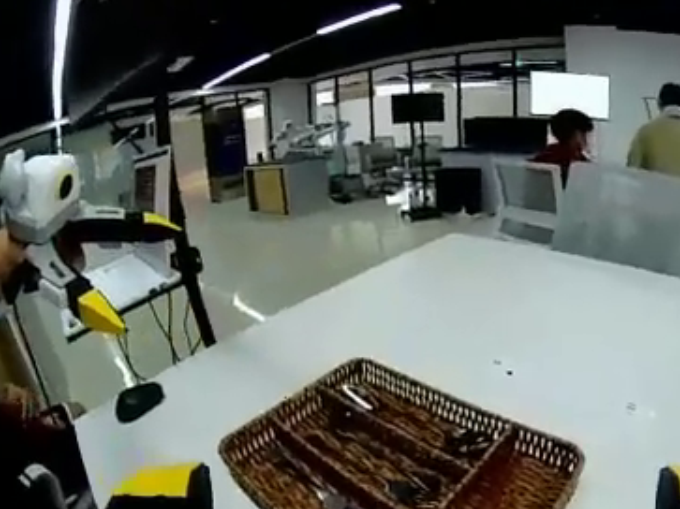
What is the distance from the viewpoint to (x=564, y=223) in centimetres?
110.1

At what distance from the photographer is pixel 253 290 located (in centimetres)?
328.2

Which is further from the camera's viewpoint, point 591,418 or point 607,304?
point 607,304

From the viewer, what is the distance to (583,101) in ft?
7.895

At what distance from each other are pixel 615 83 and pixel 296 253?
4.510 m

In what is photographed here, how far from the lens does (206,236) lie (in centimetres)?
525.4

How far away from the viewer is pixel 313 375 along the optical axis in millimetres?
625

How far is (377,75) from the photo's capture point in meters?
6.200

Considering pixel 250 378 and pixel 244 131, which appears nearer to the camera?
pixel 250 378

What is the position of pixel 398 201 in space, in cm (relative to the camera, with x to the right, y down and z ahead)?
(82.8, -78.1, 569.3)

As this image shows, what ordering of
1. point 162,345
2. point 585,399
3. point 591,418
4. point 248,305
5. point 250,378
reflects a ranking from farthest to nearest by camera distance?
1. point 248,305
2. point 162,345
3. point 250,378
4. point 585,399
5. point 591,418

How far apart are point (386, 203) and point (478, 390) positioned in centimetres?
530.3

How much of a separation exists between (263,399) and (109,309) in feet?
1.161

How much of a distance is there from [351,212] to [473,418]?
16.685 ft

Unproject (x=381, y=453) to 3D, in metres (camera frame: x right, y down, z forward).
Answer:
(0.042, 0.239, 0.433)

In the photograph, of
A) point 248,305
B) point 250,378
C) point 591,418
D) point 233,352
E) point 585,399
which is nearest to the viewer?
point 591,418

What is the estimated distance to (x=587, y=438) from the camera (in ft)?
1.247

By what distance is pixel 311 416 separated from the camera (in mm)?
517

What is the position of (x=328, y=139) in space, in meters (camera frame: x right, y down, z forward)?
(-0.231, -1.851, 6.231)

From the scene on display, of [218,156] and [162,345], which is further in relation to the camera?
[218,156]

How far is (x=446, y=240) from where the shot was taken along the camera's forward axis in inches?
47.73

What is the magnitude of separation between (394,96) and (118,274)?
4.152 metres

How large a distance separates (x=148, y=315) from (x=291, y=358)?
2864 mm
